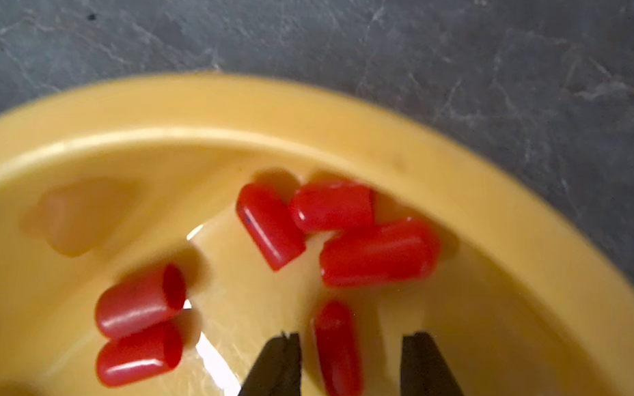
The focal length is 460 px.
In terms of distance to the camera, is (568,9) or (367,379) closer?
(568,9)

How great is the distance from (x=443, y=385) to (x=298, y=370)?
0.029 m

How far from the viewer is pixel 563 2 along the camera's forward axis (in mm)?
90

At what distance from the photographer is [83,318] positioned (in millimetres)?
120

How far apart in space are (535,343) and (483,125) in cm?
4.6

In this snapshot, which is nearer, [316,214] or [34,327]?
[316,214]

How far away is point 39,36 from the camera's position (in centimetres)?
11.5

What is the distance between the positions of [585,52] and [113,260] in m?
0.115

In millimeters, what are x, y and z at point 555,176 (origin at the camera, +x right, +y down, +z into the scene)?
(52, -5, 98)

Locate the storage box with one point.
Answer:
[130, 119]

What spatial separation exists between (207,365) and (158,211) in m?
0.036

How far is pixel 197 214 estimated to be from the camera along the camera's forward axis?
4.30 inches

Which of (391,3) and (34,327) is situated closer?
(391,3)

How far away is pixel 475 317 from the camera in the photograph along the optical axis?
10.4 cm

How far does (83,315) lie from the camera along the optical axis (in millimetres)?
120

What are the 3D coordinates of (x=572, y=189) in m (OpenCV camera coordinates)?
(0.056, -0.002, 0.098)

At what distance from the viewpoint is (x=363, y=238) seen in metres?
0.099

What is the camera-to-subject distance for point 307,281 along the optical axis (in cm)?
10.9
